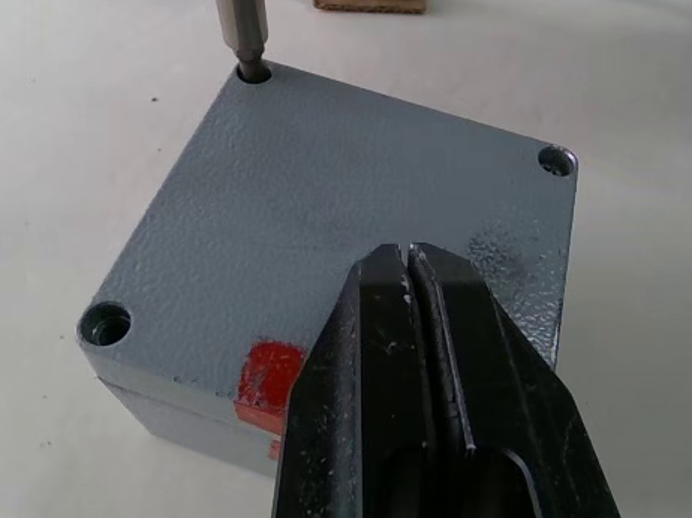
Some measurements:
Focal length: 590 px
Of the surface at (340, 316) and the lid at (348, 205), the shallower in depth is the surface at (340, 316).
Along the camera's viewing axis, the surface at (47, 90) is 197 mm out.
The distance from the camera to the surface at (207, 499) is 142 mm.
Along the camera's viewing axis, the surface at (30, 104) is 194 mm out.
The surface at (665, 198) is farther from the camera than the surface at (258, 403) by 105 mm.
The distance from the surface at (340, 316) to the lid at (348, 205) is 38 mm.
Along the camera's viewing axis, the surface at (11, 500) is 138 mm out.
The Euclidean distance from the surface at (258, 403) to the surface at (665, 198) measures 167 mm.
